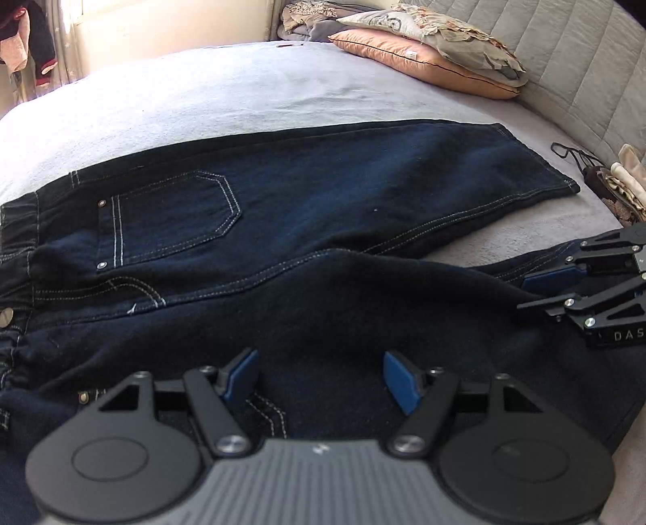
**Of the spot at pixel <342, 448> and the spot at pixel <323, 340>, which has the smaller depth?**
the spot at pixel <342, 448>

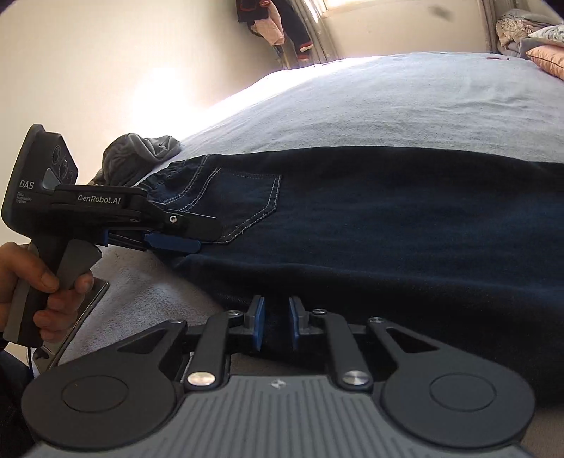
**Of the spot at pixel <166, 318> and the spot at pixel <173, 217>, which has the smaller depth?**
the spot at pixel <173, 217>

